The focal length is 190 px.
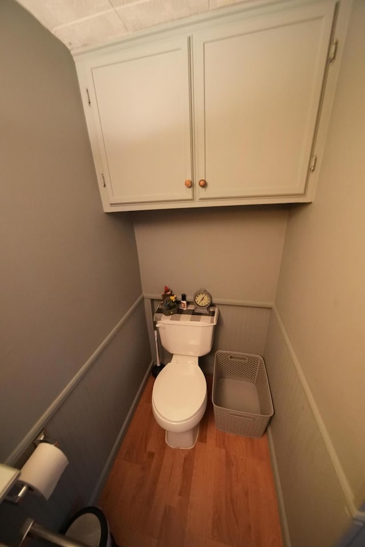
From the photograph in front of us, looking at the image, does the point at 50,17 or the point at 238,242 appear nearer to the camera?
the point at 50,17

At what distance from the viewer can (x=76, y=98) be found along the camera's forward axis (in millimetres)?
912

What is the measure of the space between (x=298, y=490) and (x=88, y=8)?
216cm

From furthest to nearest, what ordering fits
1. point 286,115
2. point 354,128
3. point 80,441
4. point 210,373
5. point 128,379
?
point 210,373, point 128,379, point 80,441, point 286,115, point 354,128

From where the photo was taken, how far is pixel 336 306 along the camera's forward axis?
0.66 meters

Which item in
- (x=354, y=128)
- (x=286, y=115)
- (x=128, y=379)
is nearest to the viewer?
(x=354, y=128)

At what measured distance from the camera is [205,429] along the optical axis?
1393mm

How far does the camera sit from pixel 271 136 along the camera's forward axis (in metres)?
0.85

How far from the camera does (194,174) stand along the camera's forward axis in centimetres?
98

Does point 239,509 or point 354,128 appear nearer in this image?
point 354,128

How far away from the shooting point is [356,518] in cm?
51

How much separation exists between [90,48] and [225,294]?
1.56 m

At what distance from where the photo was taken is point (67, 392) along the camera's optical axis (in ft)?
2.85

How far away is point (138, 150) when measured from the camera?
3.25ft

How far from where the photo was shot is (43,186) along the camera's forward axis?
76 centimetres

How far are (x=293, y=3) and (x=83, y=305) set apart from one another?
4.99 ft

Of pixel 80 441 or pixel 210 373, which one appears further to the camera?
pixel 210 373

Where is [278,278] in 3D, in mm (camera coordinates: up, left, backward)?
(-33, -691, -1336)

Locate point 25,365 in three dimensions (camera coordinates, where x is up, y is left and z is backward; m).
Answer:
(-0.35, 0.59, -0.70)

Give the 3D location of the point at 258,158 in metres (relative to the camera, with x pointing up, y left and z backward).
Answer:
(0.56, -0.37, -0.90)

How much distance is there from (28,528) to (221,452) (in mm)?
1115

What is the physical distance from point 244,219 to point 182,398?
1.23m

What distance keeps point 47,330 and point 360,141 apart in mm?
1337
